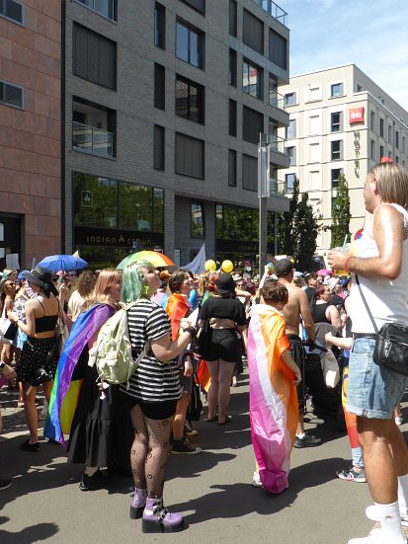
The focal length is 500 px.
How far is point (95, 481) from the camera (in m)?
3.870
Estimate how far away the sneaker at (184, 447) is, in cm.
464.0
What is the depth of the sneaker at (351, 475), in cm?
405.0
